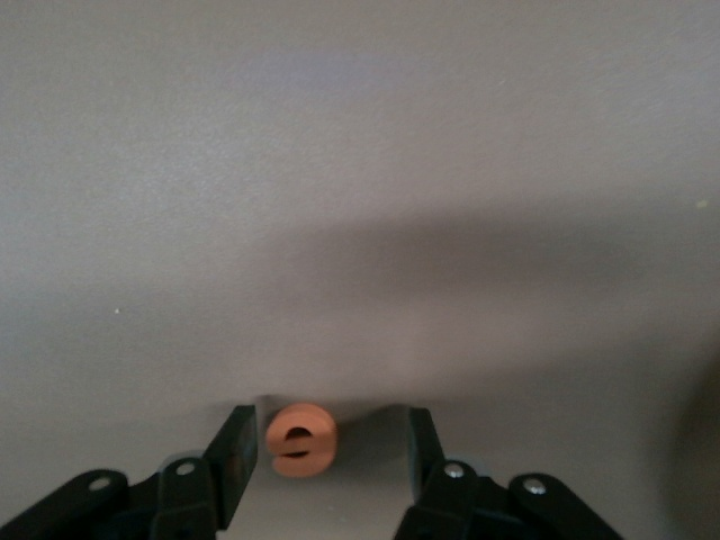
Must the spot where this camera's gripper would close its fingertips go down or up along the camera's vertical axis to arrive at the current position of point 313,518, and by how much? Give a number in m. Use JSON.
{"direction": "down", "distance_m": 0.037}

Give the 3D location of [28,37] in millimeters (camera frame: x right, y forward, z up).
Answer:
(-115, 150, 81)

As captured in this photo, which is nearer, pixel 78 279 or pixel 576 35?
pixel 576 35

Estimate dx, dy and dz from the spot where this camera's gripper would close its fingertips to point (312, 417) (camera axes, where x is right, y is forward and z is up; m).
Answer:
(-0.007, -0.009, 0.008)

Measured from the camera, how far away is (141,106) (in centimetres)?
15.0

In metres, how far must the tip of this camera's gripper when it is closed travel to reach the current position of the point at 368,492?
0.029

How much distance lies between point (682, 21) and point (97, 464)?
0.857ft

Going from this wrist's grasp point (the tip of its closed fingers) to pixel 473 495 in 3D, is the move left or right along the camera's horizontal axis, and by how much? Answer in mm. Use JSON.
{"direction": "right", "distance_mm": 37}

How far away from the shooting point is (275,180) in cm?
15.1

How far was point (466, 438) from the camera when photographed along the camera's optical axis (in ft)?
0.528

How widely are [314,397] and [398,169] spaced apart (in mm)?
88

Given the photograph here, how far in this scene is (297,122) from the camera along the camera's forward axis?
0.485 feet

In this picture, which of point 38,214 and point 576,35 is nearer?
point 576,35

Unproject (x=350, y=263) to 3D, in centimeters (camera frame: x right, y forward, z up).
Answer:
(-0.4, 15.4, 0.3)

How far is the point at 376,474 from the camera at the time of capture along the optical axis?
0.166m

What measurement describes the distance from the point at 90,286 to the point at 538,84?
6.83 inches

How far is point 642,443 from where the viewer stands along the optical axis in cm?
15.7

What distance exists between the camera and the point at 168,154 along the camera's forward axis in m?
0.152

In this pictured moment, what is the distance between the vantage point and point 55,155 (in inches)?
6.10

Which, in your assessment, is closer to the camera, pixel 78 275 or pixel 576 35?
pixel 576 35

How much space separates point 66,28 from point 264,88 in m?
0.072

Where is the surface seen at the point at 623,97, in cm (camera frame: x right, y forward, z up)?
(8.5, 14.0, 5.7)

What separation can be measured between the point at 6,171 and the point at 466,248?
0.551 ft

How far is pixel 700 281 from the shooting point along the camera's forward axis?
14.7 cm

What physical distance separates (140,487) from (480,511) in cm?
8.8
